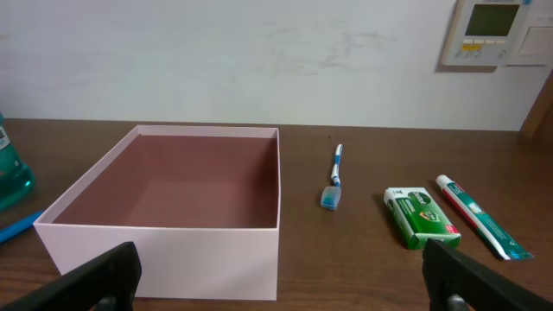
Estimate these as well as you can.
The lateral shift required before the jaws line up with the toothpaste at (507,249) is 26 centimeters right.
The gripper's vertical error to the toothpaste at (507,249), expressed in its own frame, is 15 centimeters down.
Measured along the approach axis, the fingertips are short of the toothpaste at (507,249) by 17 centimeters.
